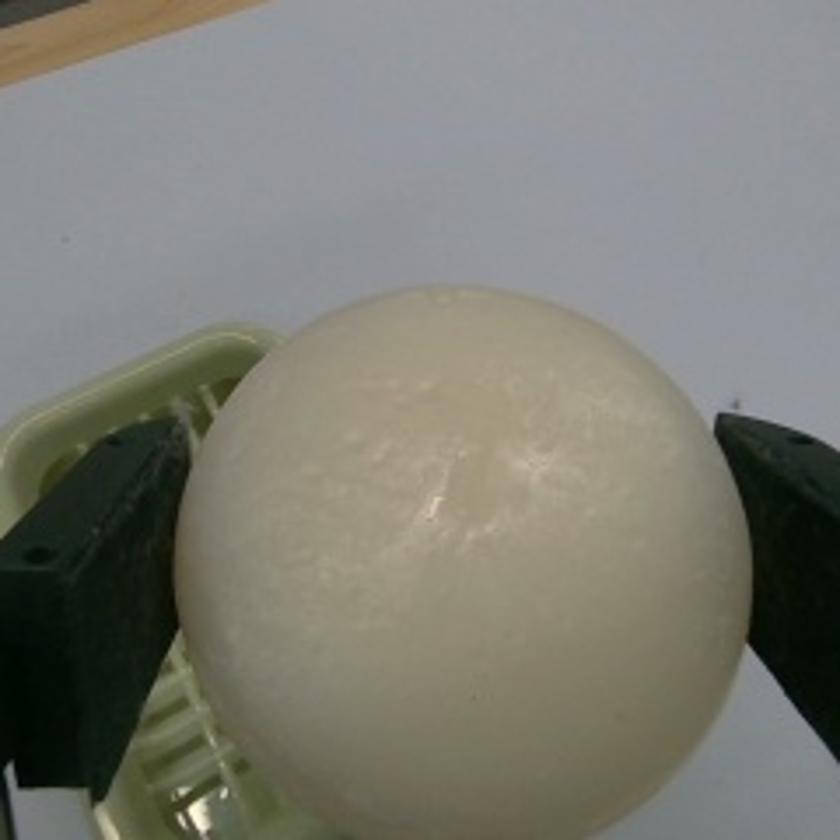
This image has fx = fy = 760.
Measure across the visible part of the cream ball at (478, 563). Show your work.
True size ≈ 6.1 cm
Edge pixels: (176, 563), (747, 563)
Size in pixels = 747 − 176 = 571 px
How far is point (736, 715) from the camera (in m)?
0.18
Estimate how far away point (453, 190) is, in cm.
26.4
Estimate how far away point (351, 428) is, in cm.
7.9
